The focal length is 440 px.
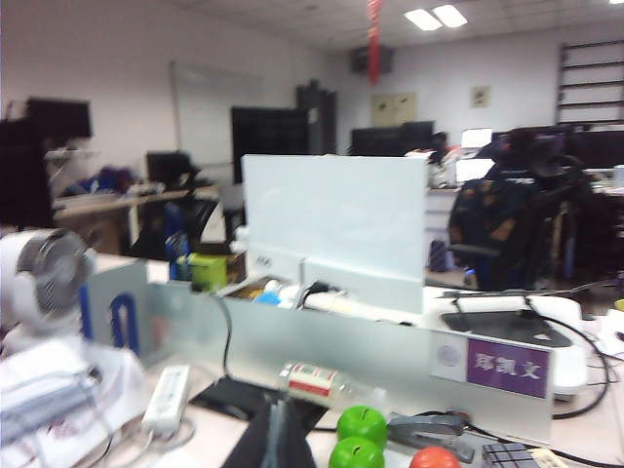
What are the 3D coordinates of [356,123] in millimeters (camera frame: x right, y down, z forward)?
(602, -1696, 6879)

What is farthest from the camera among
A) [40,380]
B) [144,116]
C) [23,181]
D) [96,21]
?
[144,116]

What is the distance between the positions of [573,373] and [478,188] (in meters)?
2.464

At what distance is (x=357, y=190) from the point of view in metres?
0.948

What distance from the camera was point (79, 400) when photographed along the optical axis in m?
0.813

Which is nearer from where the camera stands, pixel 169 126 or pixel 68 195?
pixel 68 195

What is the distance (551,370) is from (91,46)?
4.999 m

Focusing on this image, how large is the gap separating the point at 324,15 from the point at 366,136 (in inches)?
76.57

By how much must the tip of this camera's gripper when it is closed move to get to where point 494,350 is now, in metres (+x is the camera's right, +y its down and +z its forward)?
(0.292, 0.151, 0.614)

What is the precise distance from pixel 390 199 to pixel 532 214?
0.825 m

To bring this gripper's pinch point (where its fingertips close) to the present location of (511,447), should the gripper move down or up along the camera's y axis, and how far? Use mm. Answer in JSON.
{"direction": "down", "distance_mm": 265}

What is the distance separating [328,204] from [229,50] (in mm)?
5642

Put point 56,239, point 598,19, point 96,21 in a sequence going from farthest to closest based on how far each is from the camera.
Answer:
point 598,19 → point 96,21 → point 56,239

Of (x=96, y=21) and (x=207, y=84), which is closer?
(x=96, y=21)

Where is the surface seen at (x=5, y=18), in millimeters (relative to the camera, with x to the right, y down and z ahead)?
(-2667, -1834, 3755)

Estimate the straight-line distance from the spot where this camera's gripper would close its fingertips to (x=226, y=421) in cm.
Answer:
80.0

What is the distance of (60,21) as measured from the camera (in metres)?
4.155

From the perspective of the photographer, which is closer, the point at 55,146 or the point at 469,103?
the point at 55,146

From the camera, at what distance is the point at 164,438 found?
0.772m

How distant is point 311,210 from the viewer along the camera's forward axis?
1.046 m

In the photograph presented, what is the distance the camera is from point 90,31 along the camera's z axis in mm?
4397

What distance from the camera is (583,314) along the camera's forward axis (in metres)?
1.204

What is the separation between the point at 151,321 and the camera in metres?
1.098

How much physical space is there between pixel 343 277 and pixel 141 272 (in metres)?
0.480

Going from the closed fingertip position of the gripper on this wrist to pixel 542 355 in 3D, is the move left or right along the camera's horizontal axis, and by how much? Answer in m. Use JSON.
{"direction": "right", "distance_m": 0.351}

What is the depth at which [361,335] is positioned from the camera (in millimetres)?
830

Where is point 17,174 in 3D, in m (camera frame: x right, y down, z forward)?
(-0.990, -0.193, 1.466)
